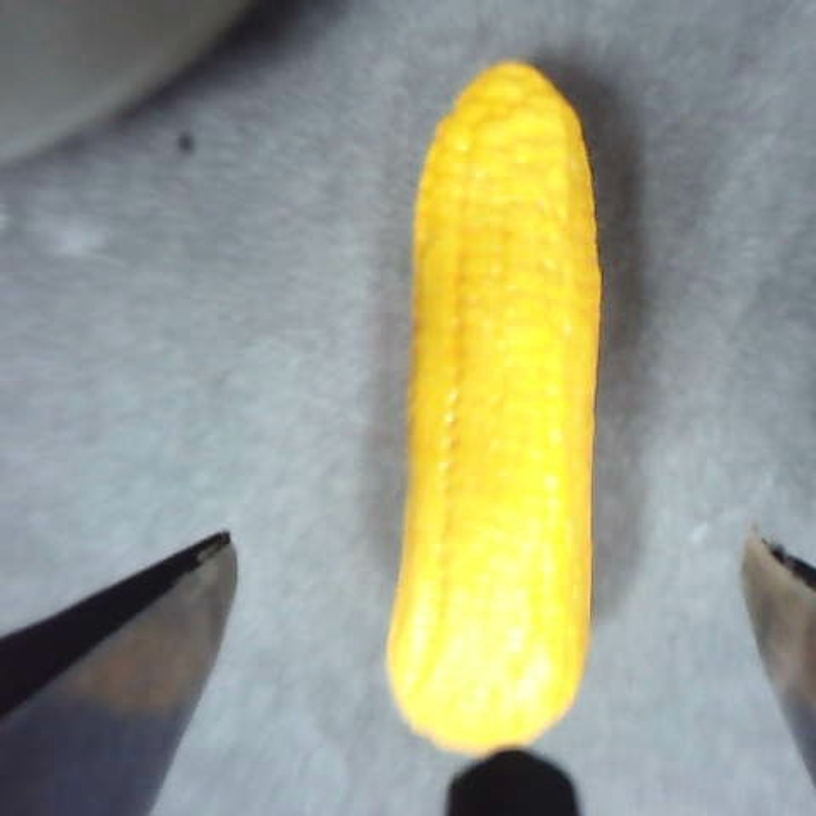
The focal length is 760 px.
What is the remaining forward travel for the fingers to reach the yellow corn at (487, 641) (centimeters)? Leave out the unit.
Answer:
1.0
